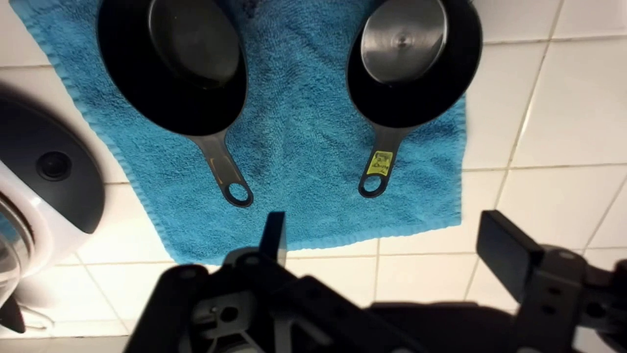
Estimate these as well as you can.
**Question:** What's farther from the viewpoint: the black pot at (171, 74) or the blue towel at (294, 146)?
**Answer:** blue towel

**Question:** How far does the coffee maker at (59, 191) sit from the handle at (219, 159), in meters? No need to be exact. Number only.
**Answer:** 0.14

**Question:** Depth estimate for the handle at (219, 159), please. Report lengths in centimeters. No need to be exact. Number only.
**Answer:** 26

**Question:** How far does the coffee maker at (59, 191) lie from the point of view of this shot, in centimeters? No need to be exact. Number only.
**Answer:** 29

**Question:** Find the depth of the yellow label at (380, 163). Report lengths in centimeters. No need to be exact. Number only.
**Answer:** 28

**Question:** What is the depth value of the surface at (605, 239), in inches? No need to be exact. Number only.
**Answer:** 15

